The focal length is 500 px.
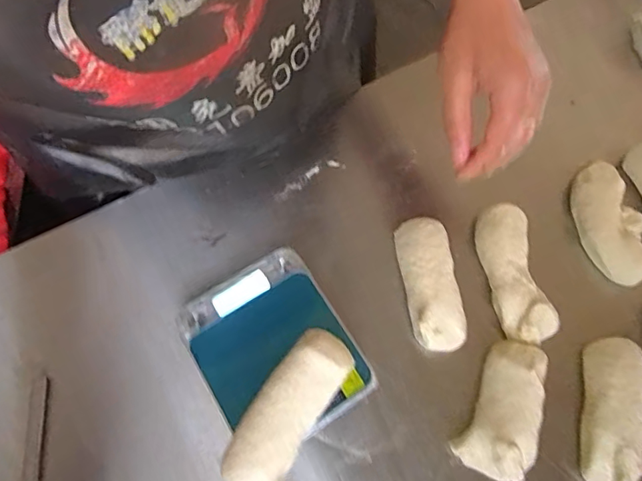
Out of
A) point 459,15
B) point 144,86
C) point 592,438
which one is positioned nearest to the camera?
point 144,86

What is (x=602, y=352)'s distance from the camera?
1.256 feet

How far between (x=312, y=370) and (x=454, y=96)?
0.201 m

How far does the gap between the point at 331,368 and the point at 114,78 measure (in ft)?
0.698

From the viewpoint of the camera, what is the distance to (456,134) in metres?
0.328

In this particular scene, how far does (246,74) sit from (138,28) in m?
0.077

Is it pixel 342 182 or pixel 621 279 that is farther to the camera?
pixel 342 182

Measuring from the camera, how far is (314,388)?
326mm

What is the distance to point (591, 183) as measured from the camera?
42.2cm

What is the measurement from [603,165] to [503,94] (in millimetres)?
193

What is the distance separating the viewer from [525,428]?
350 millimetres

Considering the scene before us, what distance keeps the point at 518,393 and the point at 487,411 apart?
0.085 ft

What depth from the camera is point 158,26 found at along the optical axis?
0.686ft

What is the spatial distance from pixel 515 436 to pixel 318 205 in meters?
0.363

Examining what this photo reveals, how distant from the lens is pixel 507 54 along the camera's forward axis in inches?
11.45

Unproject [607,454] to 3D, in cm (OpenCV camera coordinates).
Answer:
(20.1, 14.9, 34.9)

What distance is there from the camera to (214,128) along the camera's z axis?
311 millimetres

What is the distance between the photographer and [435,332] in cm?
38.1

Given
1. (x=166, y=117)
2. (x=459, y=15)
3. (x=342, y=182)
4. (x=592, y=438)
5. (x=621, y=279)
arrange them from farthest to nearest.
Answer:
(x=342, y=182) > (x=621, y=279) > (x=592, y=438) > (x=459, y=15) > (x=166, y=117)

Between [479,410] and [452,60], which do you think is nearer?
[452,60]

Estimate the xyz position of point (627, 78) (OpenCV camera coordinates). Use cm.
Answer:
(32.6, -17.3, 49.8)

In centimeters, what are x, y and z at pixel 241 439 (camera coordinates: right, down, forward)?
(-4.7, 12.0, 31.7)

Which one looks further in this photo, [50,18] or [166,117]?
[166,117]
